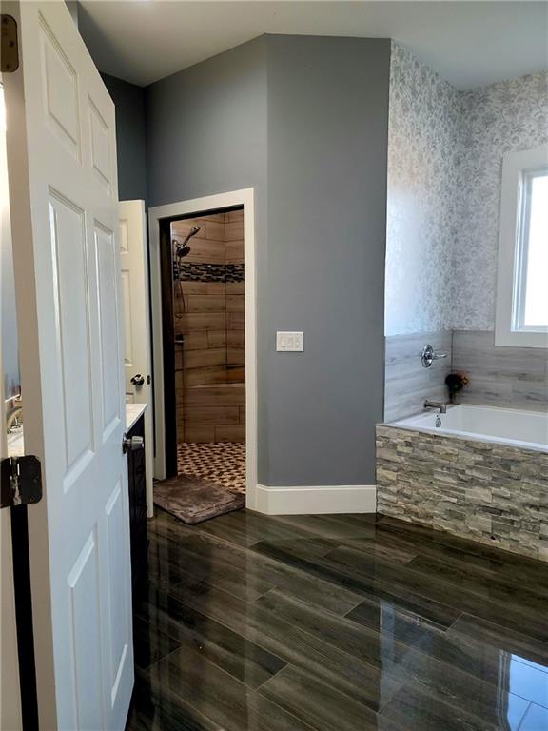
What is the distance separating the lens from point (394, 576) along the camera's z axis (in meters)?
2.55

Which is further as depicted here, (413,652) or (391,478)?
(391,478)

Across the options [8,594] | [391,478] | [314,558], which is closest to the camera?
[8,594]

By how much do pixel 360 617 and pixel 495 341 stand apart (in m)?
2.46

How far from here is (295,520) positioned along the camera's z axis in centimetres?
322

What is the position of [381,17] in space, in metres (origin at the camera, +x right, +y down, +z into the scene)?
(0.59, -1.91, 2.82)

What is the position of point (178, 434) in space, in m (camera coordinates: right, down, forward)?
(-0.97, 0.70, 5.21)

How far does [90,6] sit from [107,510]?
103 inches

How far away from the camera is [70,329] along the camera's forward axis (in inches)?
43.3

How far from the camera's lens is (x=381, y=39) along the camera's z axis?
3.06 metres

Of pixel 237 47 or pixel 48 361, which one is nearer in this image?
pixel 48 361

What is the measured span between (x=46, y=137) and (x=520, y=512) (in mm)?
2783

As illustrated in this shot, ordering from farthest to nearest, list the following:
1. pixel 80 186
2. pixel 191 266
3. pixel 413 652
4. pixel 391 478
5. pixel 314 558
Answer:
pixel 191 266 → pixel 391 478 → pixel 314 558 → pixel 413 652 → pixel 80 186

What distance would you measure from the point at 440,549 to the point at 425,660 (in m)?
0.97

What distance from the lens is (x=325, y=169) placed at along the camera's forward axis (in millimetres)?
3133

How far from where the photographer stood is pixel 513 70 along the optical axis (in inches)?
139

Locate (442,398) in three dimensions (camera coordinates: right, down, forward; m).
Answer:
(1.30, 0.25, 3.95)

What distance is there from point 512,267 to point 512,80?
1.31m

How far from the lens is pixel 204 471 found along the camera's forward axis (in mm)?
4254

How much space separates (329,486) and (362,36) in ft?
9.03

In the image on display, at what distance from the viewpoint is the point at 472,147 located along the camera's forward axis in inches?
152

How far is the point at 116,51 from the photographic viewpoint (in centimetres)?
317

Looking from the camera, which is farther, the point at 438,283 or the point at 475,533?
the point at 438,283
